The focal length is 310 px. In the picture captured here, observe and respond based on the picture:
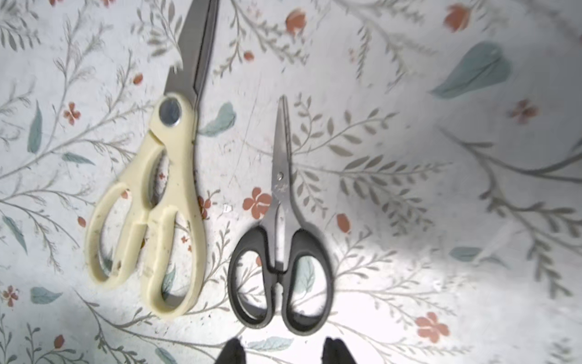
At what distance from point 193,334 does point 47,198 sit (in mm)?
139

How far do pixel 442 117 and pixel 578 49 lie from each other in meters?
0.058

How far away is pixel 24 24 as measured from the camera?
0.217m

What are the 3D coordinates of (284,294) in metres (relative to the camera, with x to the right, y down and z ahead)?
(-0.004, 0.056, 0.164)

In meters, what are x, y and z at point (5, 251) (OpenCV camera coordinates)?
(-0.215, 0.049, 0.229)

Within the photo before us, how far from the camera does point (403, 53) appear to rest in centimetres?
14.9

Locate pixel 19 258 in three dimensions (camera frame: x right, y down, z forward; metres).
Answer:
(-0.200, 0.052, 0.225)

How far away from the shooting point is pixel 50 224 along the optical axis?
21.6 cm

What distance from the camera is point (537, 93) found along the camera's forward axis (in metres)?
0.135

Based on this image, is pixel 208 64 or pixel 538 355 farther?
pixel 208 64

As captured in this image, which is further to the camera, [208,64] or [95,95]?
[95,95]

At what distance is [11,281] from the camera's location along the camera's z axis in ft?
0.750

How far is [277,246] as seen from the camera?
0.170 metres

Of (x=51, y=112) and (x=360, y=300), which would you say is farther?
(x=51, y=112)

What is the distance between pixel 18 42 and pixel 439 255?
30.5 cm

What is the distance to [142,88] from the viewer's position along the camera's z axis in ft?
0.626

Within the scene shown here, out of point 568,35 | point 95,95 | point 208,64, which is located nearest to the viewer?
point 568,35

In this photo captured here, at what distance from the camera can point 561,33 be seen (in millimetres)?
132

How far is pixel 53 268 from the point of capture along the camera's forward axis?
0.709 feet

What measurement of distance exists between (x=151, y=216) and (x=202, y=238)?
0.033m

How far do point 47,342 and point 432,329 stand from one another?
25.8cm

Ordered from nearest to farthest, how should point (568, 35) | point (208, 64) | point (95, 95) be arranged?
1. point (568, 35)
2. point (208, 64)
3. point (95, 95)

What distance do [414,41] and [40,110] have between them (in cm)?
24.6
